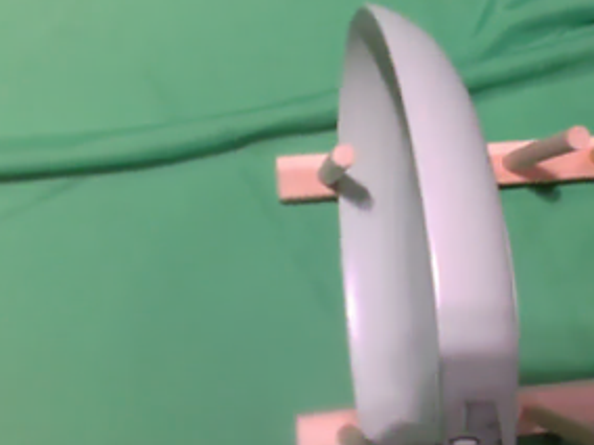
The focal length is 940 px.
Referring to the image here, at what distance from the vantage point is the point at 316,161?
41.5cm

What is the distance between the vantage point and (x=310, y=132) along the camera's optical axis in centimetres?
43.1

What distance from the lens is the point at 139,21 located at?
1.405 feet

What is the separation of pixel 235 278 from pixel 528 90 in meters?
0.161

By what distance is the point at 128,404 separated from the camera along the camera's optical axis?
42.1cm

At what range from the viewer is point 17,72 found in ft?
1.392

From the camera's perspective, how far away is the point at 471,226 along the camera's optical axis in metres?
0.231

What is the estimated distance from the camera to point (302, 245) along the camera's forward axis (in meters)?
0.428

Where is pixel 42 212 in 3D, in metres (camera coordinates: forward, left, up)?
(0.424, 0.106, 0.005)

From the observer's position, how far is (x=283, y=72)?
43.0 centimetres

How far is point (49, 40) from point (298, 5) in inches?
4.21

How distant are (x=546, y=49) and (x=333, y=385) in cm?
18.5

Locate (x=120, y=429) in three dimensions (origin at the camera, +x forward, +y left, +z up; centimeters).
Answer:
(42.1, 7.3, -8.7)

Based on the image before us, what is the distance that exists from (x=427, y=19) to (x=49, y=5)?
16.5 centimetres

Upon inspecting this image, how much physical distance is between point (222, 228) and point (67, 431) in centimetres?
10.5

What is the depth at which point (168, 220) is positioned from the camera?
426mm

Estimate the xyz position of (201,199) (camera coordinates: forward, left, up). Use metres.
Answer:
(0.427, 0.041, 0.010)

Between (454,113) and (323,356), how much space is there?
20.1cm
